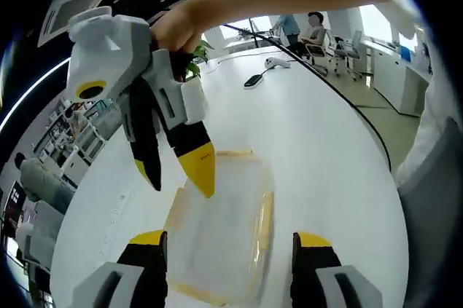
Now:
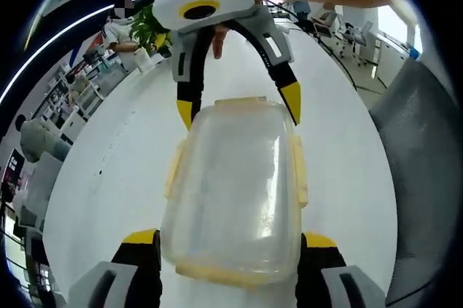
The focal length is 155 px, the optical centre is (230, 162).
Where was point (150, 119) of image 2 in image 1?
[140, 220]
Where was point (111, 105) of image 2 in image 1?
[102, 169]
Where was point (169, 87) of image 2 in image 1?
hidden
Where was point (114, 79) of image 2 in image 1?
[112, 120]
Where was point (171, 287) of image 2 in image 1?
out of view
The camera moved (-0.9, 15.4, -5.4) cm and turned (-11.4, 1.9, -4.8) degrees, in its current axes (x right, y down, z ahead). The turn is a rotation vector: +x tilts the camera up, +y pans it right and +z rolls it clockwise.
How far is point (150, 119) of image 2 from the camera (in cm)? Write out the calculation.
Match in image 1: (140, 220)
Lens distortion: too large to triangulate
Depth ≈ 33.1 cm
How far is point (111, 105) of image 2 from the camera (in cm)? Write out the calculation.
Match in image 1: (102, 169)
Lens distortion: too large to triangulate
Depth ≈ 53.6 cm
